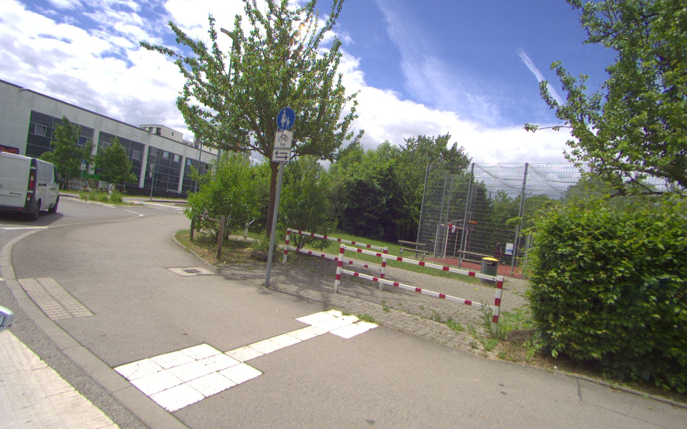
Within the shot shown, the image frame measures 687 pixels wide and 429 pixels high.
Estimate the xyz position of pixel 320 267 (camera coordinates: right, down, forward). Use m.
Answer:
(-0.66, 1.14, 9.53)

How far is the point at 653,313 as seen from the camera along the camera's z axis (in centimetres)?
374

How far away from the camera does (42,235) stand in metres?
8.28

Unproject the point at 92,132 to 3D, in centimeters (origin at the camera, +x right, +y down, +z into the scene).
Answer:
(-3283, -1145, 4592)

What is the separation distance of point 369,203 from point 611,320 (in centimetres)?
2524

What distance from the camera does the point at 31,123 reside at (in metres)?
39.5

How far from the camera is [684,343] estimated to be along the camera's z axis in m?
3.70

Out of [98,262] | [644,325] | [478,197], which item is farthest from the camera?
[478,197]

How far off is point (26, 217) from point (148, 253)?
6.17m

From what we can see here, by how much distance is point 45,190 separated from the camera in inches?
470

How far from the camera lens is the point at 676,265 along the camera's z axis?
374cm

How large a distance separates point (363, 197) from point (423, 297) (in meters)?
22.7

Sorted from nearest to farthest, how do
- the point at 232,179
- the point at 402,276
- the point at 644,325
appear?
the point at 644,325 → the point at 402,276 → the point at 232,179

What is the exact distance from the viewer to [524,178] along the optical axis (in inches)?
722

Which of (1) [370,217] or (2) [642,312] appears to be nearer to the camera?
(2) [642,312]

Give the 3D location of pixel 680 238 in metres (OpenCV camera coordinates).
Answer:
(3.56, 0.15, 3.75)

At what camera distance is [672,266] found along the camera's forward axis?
3.77 m

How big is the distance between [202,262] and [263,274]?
5.09 ft

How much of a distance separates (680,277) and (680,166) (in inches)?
87.5

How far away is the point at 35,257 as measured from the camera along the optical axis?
604cm

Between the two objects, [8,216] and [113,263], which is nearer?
[113,263]

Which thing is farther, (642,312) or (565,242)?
(565,242)

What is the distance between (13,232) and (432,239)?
22254 mm
